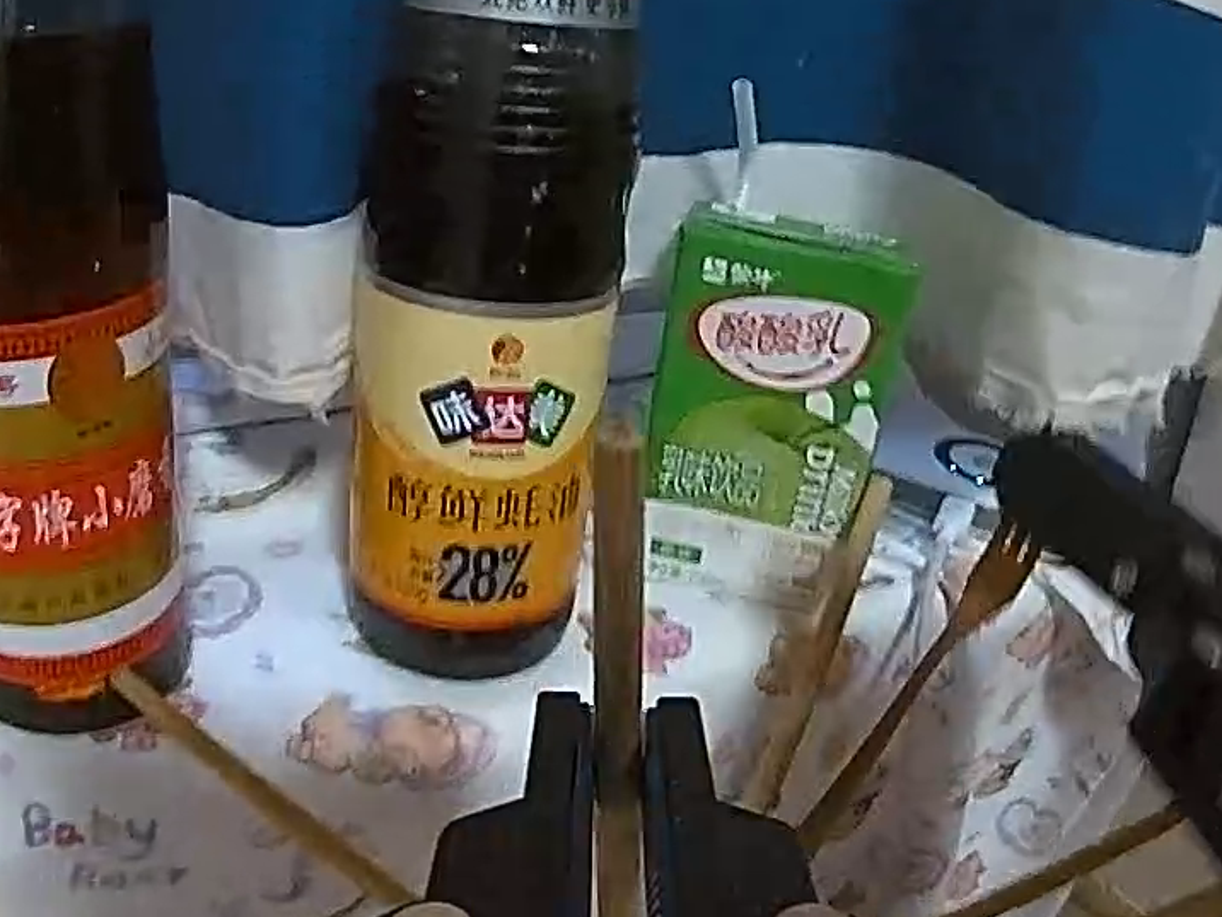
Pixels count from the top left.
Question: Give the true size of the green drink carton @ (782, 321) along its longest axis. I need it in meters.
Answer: At its longest, the green drink carton @ (782, 321) measures roughly 0.109 meters.

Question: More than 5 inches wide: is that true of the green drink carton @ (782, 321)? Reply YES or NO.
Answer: NO

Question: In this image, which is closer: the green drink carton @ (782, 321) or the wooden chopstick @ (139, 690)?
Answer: Between the wooden chopstick @ (139, 690) and the green drink carton @ (782, 321), the nearer to the camera turns out to be the wooden chopstick.

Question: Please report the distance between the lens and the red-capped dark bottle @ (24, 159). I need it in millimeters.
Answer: The distance between the lens and the red-capped dark bottle @ (24, 159) is 167 millimeters.

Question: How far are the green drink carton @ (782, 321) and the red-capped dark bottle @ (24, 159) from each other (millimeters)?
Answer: Measured point to point, the green drink carton @ (782, 321) and the red-capped dark bottle @ (24, 159) are 189 millimeters apart.

